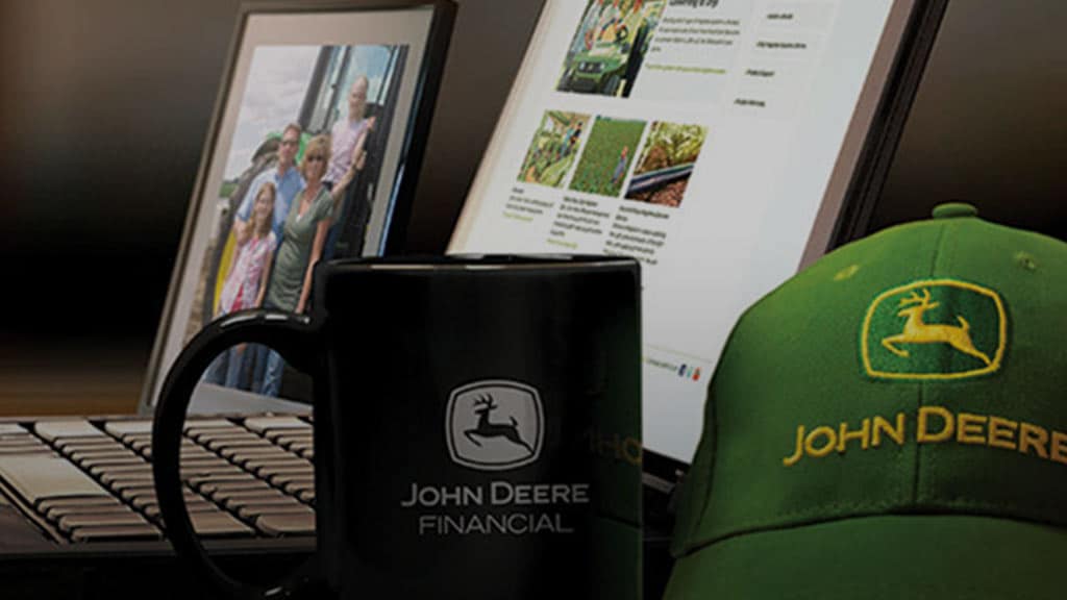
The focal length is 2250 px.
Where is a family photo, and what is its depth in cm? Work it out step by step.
Pixel: (295, 186)
Edges: (221, 382), (346, 46)
Size in pixels = √((346 − 221)² + (382 − 46)²) = 358 px
Physical size ≈ 17.3 cm
Depth = focal length × physical size / size in pixels = 2250 × 17.3 / 358 = 108.7 cm
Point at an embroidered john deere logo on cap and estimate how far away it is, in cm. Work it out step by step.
Pixel: (934, 331)
Edges: (861, 339), (1007, 324)
Size in pixels = √((1007 − 861)² + (339 − 324)²) = 147 px
Physical size ≈ 4.1 cm
Depth = focal length × physical size / size in pixels = 2250 × 4.1 / 147 = 62.8 cm
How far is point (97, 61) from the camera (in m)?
1.380
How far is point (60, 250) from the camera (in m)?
1.397
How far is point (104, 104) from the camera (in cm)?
138.0
